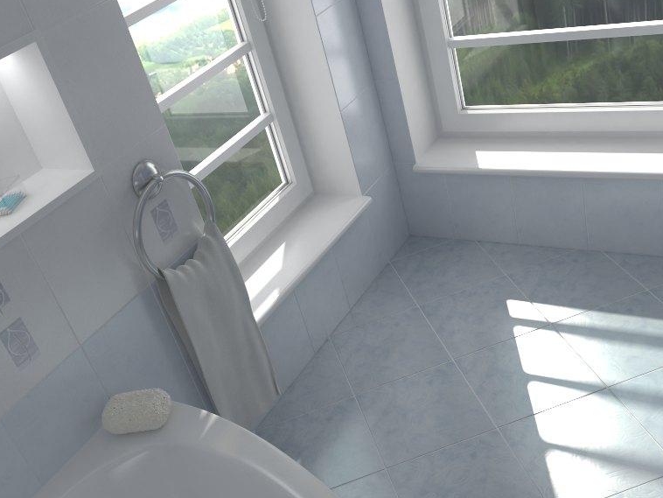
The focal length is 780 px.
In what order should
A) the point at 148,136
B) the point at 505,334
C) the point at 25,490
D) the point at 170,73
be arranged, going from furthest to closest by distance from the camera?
1. the point at 505,334
2. the point at 170,73
3. the point at 148,136
4. the point at 25,490

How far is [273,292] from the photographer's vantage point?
2.44 meters

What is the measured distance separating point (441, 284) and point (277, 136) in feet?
2.60

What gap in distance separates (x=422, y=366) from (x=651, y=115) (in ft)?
3.67

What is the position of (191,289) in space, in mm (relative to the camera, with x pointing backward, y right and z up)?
(-2030, -368, -106)

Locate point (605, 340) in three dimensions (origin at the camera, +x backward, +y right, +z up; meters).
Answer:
(-2.38, 0.83, -0.28)

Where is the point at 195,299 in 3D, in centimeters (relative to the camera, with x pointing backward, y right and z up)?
(-205, -36, -14)

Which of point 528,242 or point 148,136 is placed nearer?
point 148,136

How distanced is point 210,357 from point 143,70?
2.56 ft

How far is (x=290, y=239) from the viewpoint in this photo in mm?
2697

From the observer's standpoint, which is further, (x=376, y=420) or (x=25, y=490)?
(x=376, y=420)

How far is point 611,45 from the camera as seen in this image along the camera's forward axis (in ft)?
8.38

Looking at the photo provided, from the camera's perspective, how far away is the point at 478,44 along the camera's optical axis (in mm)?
2779

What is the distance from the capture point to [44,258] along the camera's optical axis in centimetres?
172

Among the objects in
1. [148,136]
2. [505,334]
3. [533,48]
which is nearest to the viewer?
[148,136]

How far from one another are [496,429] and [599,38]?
131 cm

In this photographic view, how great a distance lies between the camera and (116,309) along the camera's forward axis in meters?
1.91

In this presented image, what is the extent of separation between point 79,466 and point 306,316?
996 mm

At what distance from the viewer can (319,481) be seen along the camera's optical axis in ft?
5.17

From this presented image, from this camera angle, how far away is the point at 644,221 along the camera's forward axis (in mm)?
2614

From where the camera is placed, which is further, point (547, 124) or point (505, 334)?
point (547, 124)

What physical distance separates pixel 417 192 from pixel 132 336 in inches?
56.4

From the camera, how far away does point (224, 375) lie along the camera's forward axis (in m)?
2.18
